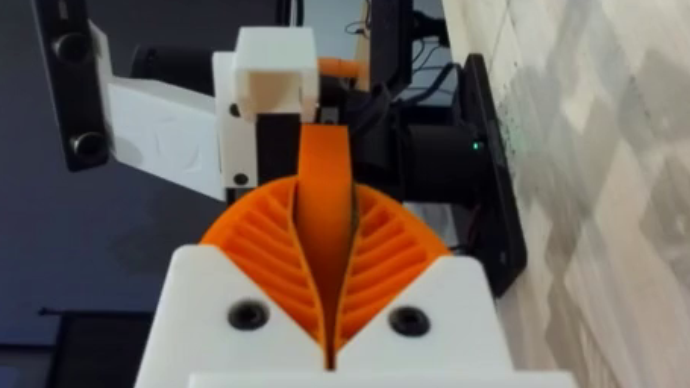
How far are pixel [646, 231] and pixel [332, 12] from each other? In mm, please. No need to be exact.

About 1868 millimetres apart.

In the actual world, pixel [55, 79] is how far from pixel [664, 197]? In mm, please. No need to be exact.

The distance is about 302 millimetres.

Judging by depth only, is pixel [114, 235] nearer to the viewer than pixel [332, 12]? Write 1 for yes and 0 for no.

1

